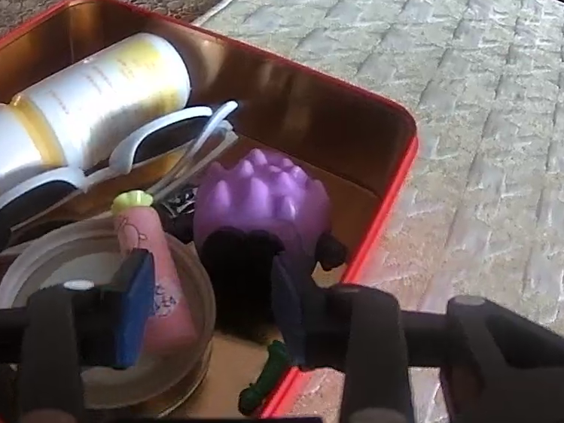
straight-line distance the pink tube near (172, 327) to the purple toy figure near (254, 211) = 49 mm
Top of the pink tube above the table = 48 mm
